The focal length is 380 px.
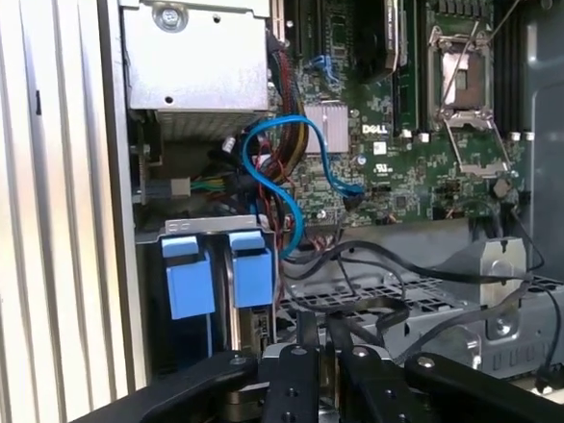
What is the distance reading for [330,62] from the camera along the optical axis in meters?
0.339

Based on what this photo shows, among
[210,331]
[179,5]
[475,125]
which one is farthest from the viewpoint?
[475,125]

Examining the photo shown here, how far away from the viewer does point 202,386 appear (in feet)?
0.334

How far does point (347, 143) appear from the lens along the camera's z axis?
0.347m

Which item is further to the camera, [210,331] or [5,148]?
[5,148]

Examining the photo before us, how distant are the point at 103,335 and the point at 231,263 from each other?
0.197m

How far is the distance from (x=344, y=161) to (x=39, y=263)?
0.886 feet

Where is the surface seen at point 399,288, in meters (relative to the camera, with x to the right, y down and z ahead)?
(0.111, 0.073, 0.358)

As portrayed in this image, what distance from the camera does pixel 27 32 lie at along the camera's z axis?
29.3 cm

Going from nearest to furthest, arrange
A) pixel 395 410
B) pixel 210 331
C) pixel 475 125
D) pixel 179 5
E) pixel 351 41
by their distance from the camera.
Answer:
pixel 395 410 < pixel 179 5 < pixel 210 331 < pixel 351 41 < pixel 475 125

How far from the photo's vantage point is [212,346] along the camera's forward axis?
0.751 ft

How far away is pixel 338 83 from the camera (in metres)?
0.344

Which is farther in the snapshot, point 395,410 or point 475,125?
point 475,125

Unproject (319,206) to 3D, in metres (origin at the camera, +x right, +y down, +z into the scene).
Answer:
(0.034, -0.005, 0.347)

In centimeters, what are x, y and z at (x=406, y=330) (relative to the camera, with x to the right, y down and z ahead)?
(9.6, 9.2, 29.2)

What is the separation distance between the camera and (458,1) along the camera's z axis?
37.4cm

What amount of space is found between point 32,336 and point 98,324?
49 millimetres

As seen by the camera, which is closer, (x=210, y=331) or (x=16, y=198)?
(x=210, y=331)

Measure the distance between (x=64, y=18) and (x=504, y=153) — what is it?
41.2 centimetres

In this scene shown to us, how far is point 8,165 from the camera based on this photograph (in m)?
0.294

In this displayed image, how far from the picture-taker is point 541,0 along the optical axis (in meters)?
0.388

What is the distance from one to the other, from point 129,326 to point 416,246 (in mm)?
309
